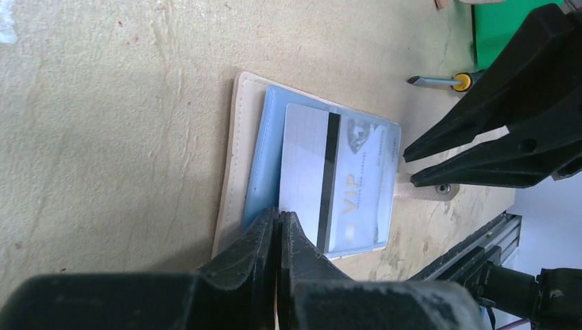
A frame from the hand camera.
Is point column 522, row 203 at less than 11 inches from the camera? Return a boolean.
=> false
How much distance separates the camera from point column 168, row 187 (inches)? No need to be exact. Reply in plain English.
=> Relative to the camera, point column 168, row 187 sits at a depth of 5 inches.
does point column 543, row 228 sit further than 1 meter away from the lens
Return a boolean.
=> false
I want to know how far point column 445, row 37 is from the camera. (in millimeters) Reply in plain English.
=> In this image, the depth of point column 445, row 37 is roughly 297 millimeters.
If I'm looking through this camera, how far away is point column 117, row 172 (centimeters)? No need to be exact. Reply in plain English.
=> From the lens, point column 117, row 172 is about 11 centimeters away.
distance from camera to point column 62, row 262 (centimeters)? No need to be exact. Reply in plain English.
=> The depth of point column 62, row 262 is 10 centimeters.
